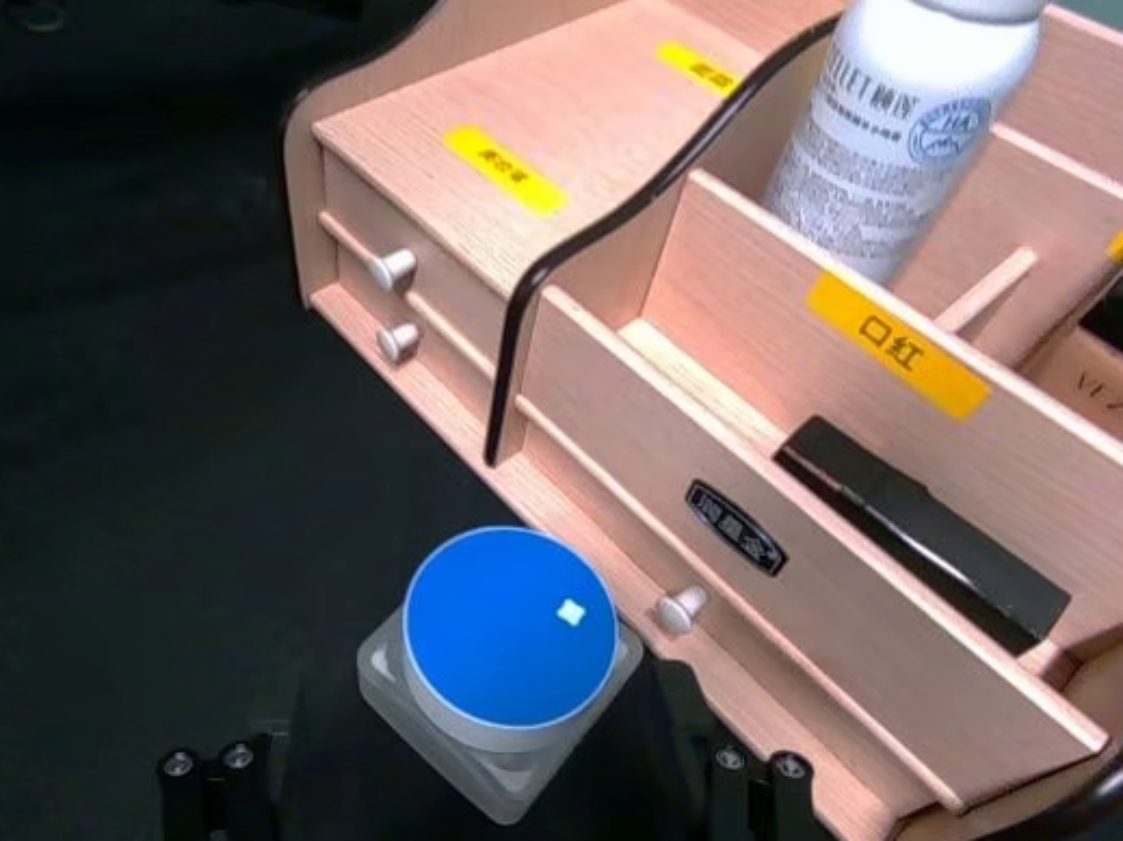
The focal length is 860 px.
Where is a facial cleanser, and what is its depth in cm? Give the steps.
Position in the image: (929, 81)
Edges: (852, 4), (1007, 98)
Size in pixels = √((1007 − 852)² + (98 − 4)²) = 181 px
Actual size ≈ 4.2 cm
Distance = focal length × actual size ÷ size in pixels = 860 × 4.2 ÷ 181 = 20.0 cm
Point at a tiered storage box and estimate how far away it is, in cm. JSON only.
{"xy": [596, 115], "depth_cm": 30.0}
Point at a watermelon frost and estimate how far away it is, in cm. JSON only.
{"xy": [509, 653], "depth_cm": 20.7}
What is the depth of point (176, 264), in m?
0.362
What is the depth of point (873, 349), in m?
0.224
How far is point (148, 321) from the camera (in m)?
0.341
